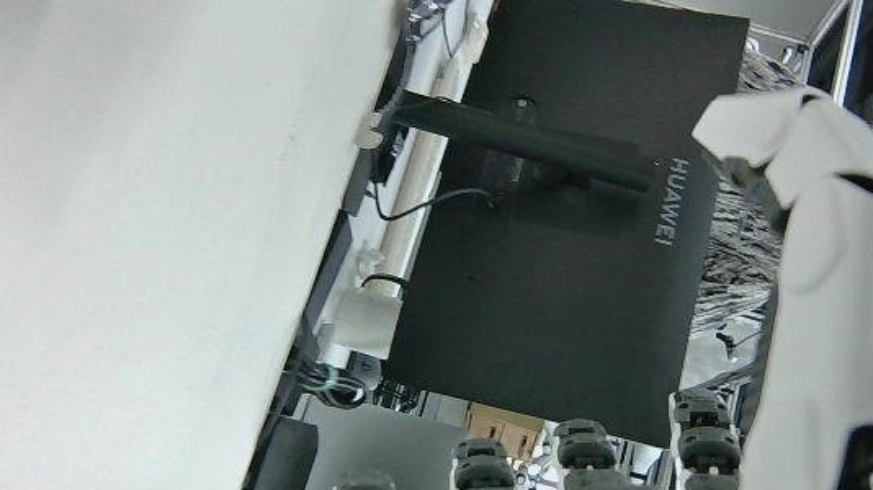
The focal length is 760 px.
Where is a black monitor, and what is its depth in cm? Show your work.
Location: (550, 302)
Endpoints: (442, 170), (705, 234)
Span in pixels = sqrt((705 - 442)^2 + (234 - 170)^2) = 271 px
Real span: about 31.1 cm
Depth = focal length * real span / span in pixels = 760 * 31.1 / 271 = 87.2 cm
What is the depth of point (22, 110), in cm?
26.8
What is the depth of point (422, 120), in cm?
78.4
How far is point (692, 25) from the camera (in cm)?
91.4
